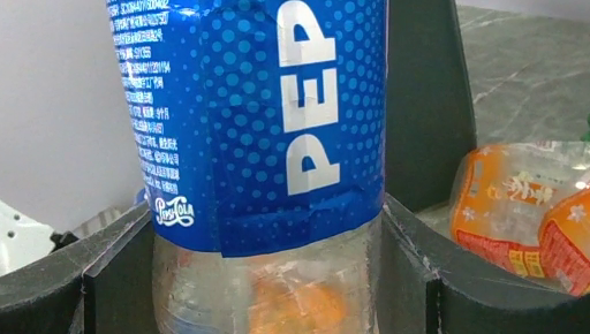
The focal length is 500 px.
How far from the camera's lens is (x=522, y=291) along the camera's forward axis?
0.244 feet

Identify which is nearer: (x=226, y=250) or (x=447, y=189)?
(x=226, y=250)

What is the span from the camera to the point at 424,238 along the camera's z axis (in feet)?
0.34

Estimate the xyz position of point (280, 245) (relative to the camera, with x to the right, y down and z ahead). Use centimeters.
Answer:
(-0.3, 1.6, 10.2)

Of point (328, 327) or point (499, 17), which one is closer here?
point (328, 327)

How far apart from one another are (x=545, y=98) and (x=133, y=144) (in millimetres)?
588

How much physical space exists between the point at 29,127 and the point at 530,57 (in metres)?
0.71

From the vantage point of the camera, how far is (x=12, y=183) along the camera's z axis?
0.72 m

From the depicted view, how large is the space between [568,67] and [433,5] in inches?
13.57

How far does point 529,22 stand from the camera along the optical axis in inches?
29.93

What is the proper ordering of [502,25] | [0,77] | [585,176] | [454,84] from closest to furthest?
[585,176] → [454,84] → [0,77] → [502,25]

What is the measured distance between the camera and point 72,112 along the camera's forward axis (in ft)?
2.35

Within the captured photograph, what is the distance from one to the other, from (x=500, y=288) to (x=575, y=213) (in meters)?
0.30

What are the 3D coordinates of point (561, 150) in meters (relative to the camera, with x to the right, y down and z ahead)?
(0.235, -0.015, 0.439)

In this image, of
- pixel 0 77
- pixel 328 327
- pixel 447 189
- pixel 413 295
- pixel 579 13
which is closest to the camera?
pixel 413 295

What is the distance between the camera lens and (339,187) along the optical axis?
0.337 ft

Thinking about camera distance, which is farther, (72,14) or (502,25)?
(502,25)

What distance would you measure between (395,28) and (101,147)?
0.53m

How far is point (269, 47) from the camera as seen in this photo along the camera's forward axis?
0.09 metres

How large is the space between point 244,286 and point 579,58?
2.227 ft

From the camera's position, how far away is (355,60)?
97 millimetres

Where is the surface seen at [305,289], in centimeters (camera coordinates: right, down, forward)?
(0.2, 2.6, 10.9)

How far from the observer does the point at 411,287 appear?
0.292 feet
